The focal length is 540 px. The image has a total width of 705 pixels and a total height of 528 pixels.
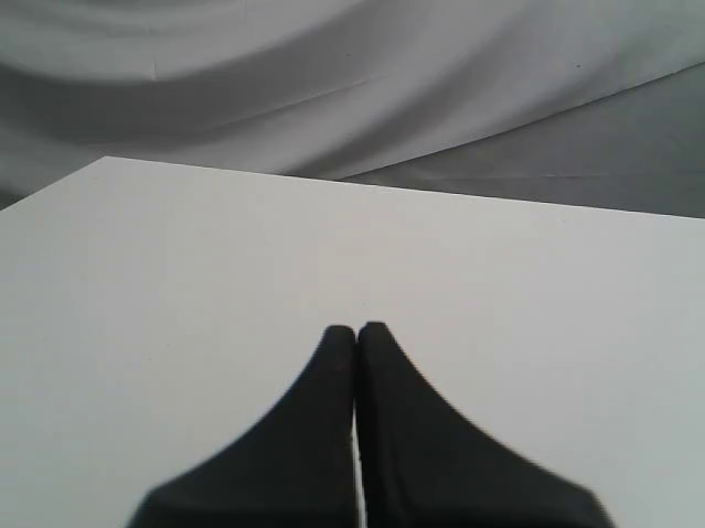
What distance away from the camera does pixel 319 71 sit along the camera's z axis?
1.168m

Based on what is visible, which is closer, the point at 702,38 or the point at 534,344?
the point at 534,344

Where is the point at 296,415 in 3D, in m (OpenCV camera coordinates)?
(-0.008, 0.022, 0.081)

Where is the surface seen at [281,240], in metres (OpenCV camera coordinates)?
(-0.078, -0.026, 0.595)

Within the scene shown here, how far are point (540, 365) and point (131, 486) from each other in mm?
290

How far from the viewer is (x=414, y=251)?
1.867 feet

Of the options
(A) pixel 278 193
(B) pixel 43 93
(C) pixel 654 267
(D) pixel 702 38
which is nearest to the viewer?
(C) pixel 654 267

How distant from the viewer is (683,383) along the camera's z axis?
39.3 cm

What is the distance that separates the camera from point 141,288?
517mm

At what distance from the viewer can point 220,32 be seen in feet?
3.742

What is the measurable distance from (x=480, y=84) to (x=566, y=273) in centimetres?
75.9

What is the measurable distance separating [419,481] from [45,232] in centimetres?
65.8

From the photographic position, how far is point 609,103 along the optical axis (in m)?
1.154

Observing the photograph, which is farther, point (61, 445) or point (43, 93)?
point (43, 93)

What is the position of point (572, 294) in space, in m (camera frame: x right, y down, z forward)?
(0.198, 0.028, 0.494)

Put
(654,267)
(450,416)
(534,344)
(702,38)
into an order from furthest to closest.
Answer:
(702,38)
(654,267)
(534,344)
(450,416)

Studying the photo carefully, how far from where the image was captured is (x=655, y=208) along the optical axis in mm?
1233

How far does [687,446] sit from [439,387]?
156 mm

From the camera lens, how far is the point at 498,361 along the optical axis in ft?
1.379

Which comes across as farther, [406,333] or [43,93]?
[43,93]

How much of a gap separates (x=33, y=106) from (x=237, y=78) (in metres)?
0.488

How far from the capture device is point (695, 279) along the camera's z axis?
50.9 centimetres

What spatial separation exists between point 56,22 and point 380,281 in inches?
41.84
